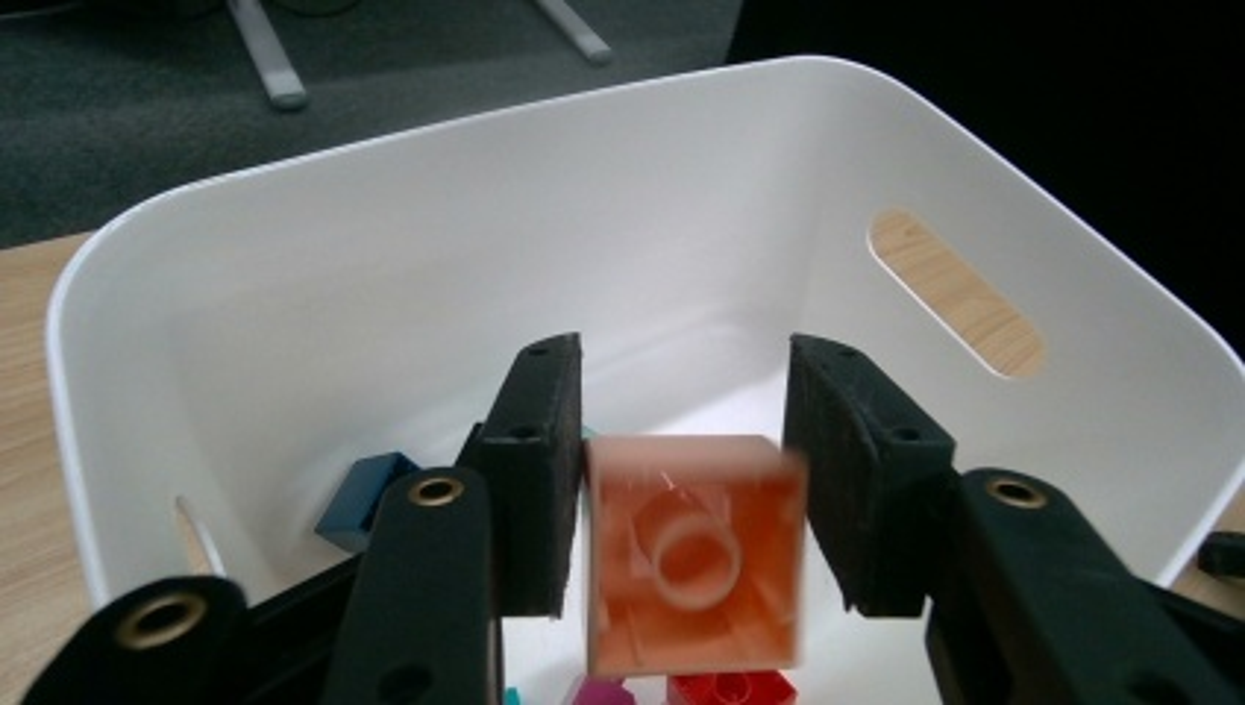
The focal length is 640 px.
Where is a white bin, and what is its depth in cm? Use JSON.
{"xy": [444, 248], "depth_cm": 19.8}
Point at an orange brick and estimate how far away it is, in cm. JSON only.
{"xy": [697, 562], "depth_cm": 8.6}
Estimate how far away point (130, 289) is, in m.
0.136
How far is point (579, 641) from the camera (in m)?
0.235
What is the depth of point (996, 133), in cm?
91.7
